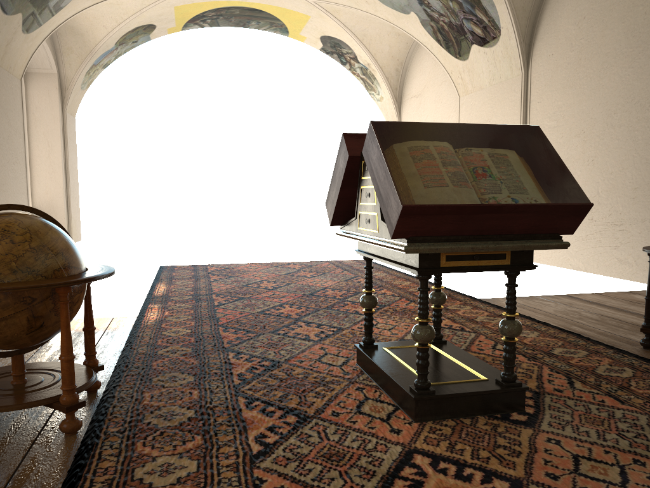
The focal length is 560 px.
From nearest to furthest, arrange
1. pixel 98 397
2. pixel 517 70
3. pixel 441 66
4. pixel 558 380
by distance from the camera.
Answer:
pixel 98 397, pixel 558 380, pixel 517 70, pixel 441 66

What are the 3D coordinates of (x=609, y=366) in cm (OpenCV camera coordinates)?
(243, 95, 480)

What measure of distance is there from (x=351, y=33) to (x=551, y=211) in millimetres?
16191

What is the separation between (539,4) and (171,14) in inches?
438

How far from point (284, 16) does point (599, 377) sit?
16928 mm

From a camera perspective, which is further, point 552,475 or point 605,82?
point 605,82

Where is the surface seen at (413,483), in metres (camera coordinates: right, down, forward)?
(0.45, 1.16, 2.87)

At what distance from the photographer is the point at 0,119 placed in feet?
37.8

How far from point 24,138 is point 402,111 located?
12.2m

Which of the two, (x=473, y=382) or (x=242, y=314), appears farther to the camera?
(x=242, y=314)

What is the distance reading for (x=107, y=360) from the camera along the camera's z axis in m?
5.14

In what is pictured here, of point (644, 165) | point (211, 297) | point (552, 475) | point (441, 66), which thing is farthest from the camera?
point (441, 66)

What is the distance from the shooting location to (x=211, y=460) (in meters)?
3.12

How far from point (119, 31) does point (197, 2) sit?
2526 millimetres

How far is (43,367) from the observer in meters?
4.14

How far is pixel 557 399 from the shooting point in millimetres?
4042

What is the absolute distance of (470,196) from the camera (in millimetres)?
3324

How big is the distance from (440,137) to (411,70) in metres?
16.5

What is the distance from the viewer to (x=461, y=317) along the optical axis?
267 inches

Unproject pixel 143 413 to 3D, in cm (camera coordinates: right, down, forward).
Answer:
(-123, 107, 381)

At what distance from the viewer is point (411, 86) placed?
1913 cm

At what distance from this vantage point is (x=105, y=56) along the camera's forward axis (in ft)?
59.7
